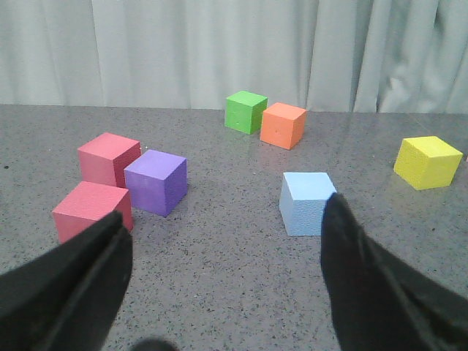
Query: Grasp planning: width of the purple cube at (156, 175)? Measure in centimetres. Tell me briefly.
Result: Just about 8.9 cm.
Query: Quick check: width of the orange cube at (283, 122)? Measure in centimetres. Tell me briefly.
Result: Maybe 7.7 cm.
